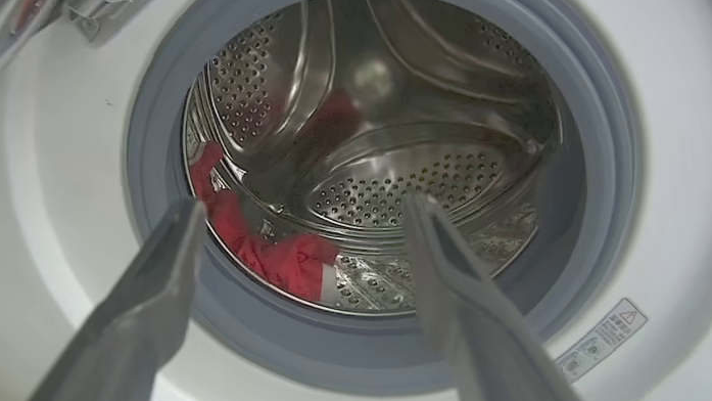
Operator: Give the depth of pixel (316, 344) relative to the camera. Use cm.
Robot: Close to 43.9 cm.
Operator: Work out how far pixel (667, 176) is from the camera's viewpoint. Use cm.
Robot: Pixel (667, 176) sits about 32.7 cm away.
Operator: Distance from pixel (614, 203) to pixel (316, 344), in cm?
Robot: ~25.5 cm
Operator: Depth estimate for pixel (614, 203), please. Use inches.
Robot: I'd say 13.3 in.
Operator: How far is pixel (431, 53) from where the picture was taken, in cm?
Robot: Around 66.3 cm.
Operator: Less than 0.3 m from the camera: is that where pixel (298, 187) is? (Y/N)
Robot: N
